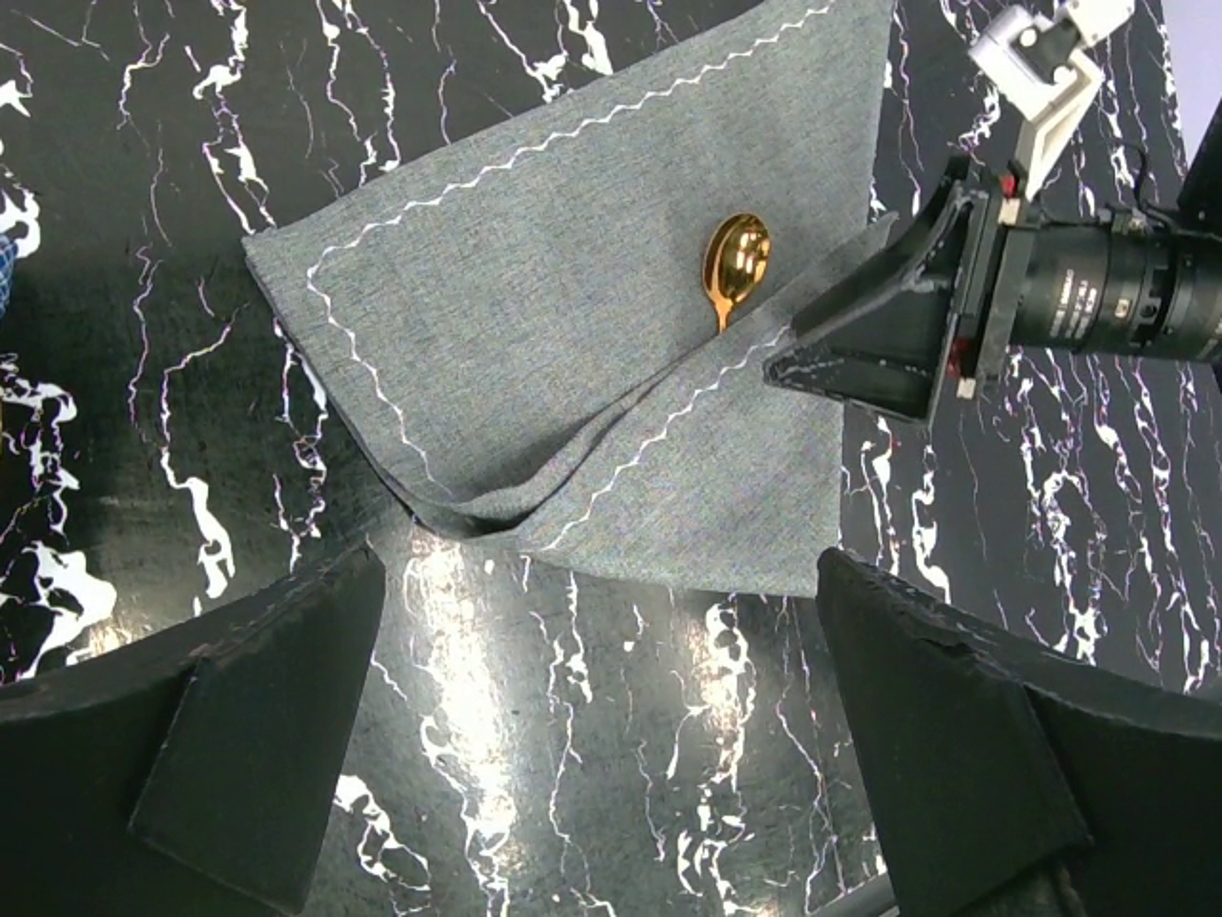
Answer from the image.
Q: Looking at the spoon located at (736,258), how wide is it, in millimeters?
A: Roughly 34 mm
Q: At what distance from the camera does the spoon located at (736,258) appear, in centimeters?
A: Roughly 42.0 cm
